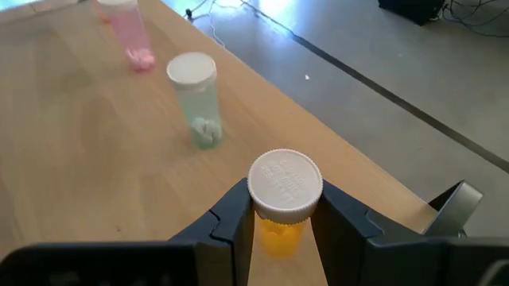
<question>Which side of the orange bottle at (x=280, y=214) is the inner side, facing the teal bottle at (x=196, y=98), in the image, left or right?</question>
<answer>left</answer>
<question>If a function returns true when its first argument is farther from the camera, does `check(the orange bottle at (x=280, y=214), the pink bottle at (x=128, y=31))` return true?</question>
<answer>no</answer>
<question>Using a heat-style depth colormap where near is light and far is dark, would the teal bottle at (x=196, y=98) or the orange bottle at (x=280, y=214) be the lighter patch? Answer the teal bottle at (x=196, y=98) or the orange bottle at (x=280, y=214).</question>
<answer>the orange bottle</answer>
<question>Project the centers of the orange bottle at (x=280, y=214) and the pink bottle at (x=128, y=31) onto the image's horizontal axis. Which end of the resulting interval, right or left, comes from the orange bottle at (x=280, y=214)?</question>
<answer>right</answer>
